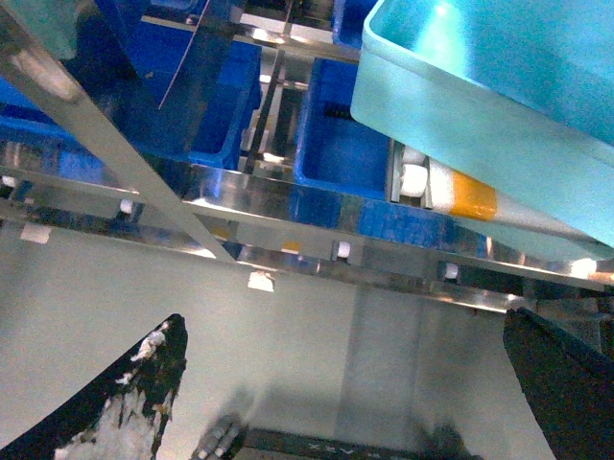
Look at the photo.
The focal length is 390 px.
The camera is separated from the bin at 499,105 by 263 mm.
The depth of the point at 587,104 is 431 mm.
The distance of the point at 134,349 from the bin at 499,105 is about 270 mm.
